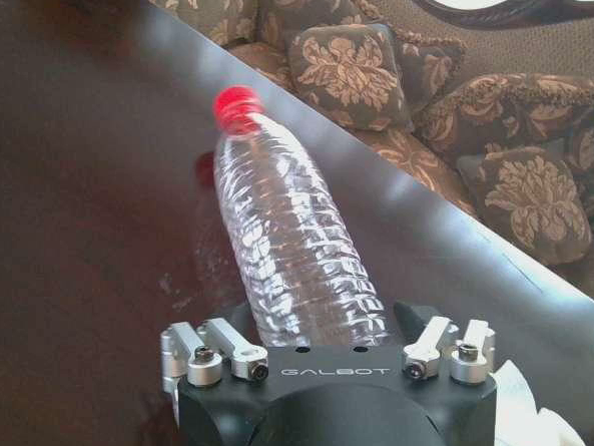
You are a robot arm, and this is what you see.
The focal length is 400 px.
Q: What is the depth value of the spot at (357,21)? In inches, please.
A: ~47.5 inches.
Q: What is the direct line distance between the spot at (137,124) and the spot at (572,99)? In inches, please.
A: ~50.3 inches.
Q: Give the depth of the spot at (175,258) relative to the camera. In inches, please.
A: ~8.9 inches.
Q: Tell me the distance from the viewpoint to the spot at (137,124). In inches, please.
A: ~10.8 inches.
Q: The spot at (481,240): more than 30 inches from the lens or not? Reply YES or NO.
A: NO.
